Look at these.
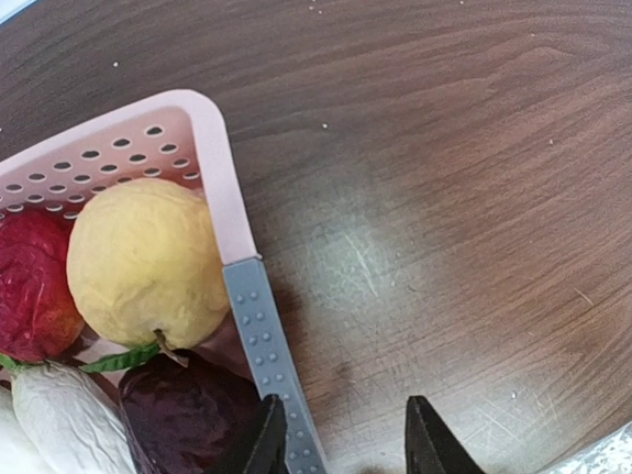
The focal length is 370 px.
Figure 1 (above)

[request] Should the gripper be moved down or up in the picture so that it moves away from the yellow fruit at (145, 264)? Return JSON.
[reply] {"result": "down"}
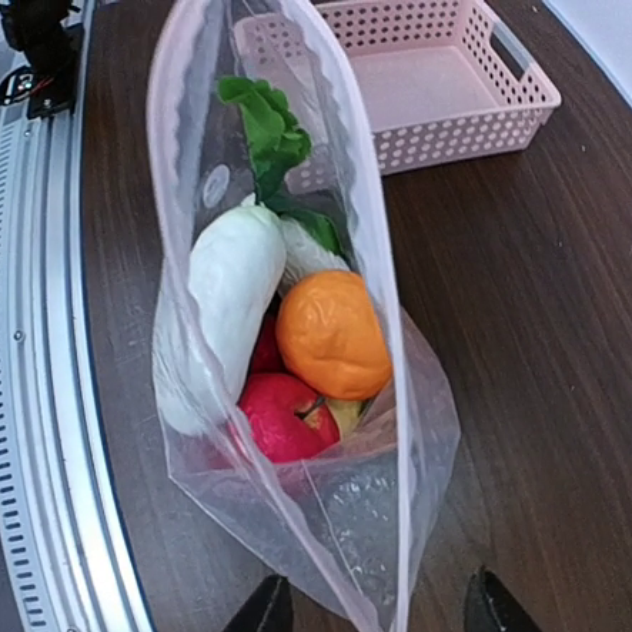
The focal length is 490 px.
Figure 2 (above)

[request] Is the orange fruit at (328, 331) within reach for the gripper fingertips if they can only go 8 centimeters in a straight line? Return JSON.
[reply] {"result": false}
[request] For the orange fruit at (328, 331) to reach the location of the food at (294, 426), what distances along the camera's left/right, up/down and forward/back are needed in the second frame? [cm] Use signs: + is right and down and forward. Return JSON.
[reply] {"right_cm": -1.9, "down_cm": 5.3, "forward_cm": -0.5}
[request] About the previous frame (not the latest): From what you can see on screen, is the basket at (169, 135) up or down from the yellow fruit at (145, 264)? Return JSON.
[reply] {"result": "up"}
